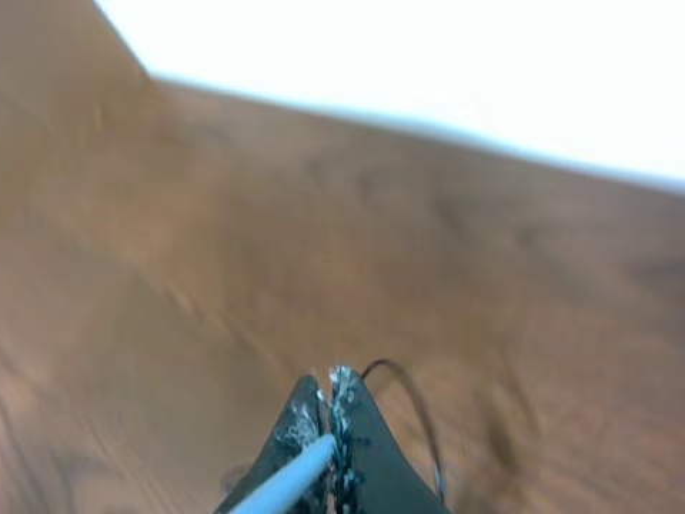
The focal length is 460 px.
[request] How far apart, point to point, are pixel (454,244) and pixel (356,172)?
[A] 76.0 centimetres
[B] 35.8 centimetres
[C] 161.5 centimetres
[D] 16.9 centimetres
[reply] D
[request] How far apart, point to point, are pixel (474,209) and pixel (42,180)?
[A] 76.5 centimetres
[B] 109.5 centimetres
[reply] A
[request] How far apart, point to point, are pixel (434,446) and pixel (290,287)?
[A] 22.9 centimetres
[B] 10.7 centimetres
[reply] A
